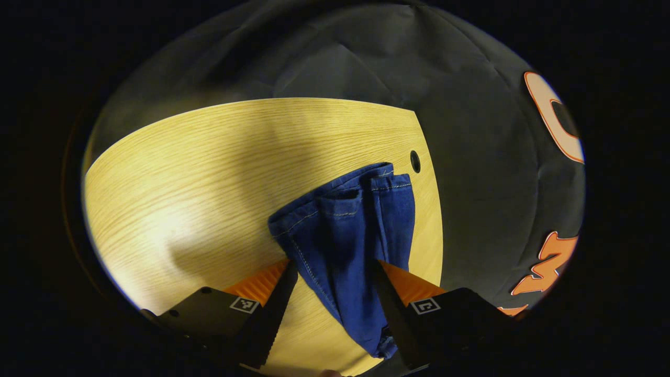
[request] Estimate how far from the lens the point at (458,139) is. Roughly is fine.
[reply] 31 cm.
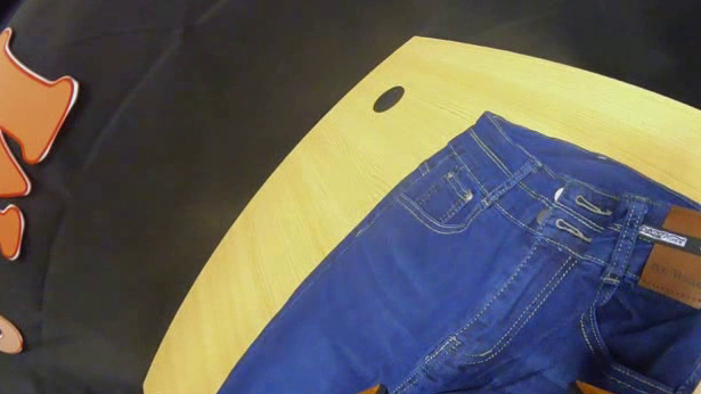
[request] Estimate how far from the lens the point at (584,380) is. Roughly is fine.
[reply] 15 cm.
